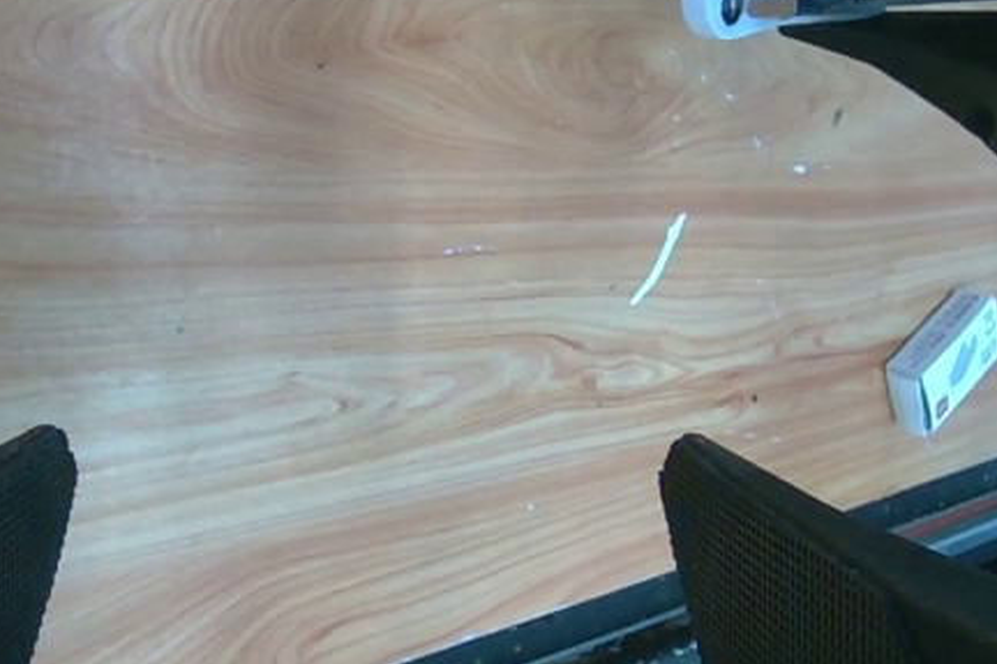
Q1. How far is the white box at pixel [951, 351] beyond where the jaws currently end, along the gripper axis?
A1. 16.4 cm

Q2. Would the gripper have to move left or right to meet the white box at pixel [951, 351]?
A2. right

